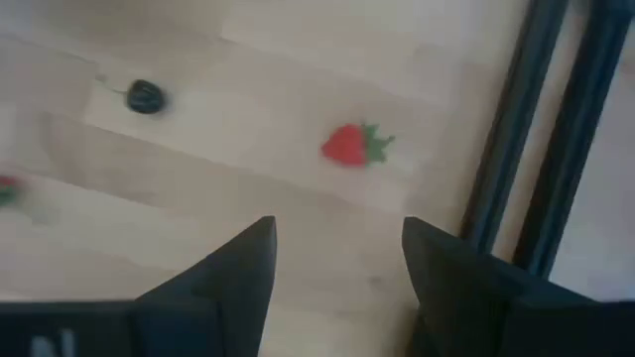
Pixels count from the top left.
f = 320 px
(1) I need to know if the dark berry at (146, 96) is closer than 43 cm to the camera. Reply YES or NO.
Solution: YES
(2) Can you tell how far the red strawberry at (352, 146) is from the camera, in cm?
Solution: 26.0
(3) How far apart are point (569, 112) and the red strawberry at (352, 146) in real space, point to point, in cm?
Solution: 18.5
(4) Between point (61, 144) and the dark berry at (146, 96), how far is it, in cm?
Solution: 7.8
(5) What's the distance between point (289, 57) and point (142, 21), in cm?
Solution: 11.5
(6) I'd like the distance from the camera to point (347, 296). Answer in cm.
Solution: 26.5
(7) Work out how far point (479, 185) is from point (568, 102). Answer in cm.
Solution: 10.3
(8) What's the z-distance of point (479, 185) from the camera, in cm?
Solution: 26.6
